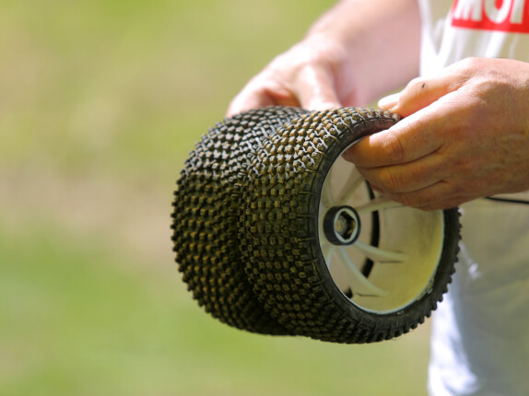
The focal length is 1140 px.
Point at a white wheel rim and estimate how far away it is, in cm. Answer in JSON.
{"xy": [392, 250], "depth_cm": 59.5}
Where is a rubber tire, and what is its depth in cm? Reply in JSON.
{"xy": [298, 233], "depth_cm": 52.4}
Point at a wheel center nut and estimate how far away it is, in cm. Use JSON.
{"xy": [342, 226], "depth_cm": 55.7}
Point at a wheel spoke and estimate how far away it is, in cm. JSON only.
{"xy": [381, 253], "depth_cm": 58.6}
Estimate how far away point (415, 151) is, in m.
0.52
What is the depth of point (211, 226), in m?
0.57
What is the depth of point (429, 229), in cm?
58.1
